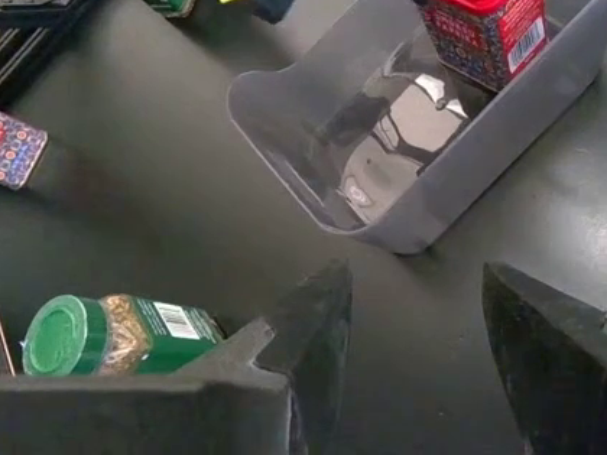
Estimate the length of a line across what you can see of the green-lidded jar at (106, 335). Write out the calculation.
Physical span ≈ 11.1 cm
Edges: (26, 335), (221, 335)
Span in the image = 221 − 26 = 195 px
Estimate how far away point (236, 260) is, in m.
0.35
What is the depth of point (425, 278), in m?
0.29
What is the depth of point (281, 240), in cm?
34.3
